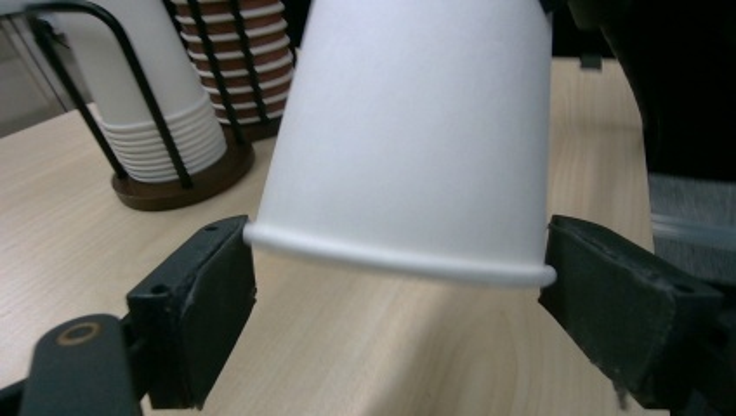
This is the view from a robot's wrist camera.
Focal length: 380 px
What's the depth of pixel (x=322, y=385) in this frame?
A: 7.6 centimeters
B: 15.3 centimeters
B
Distance from camera to pixel (x=264, y=92): does it exceed 20 centimeters?
A: Yes
B: No
A
Say which is nearer to the lens: pixel (x=342, y=96) or pixel (x=58, y=314).
A: pixel (x=342, y=96)
B: pixel (x=58, y=314)
A
Please tell me the depth of pixel (x=476, y=143) as seen from the camera.
A: 22.7 centimeters
B: 6.5 centimeters
C: 9.9 centimeters
D: 15.0 centimeters
B
